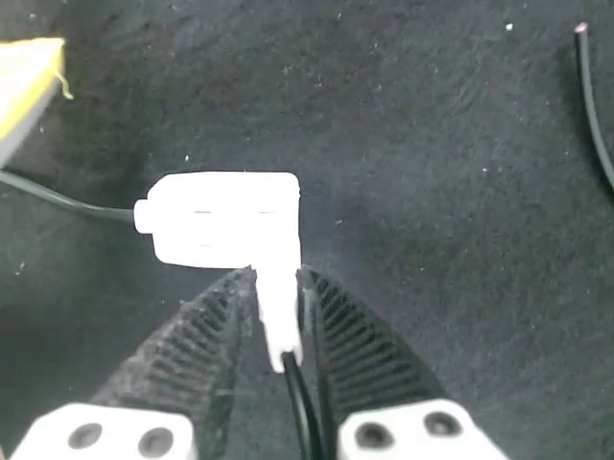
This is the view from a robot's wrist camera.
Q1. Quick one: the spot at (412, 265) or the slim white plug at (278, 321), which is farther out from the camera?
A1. the spot at (412, 265)

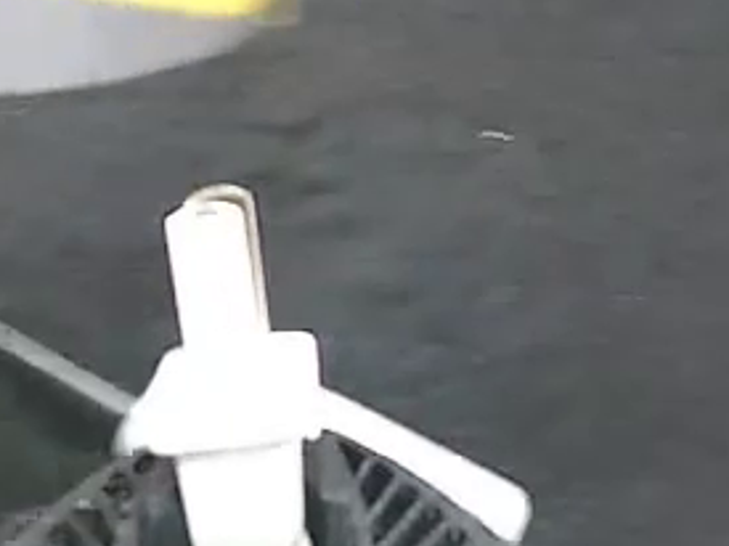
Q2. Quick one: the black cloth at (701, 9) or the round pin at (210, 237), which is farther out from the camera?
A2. the black cloth

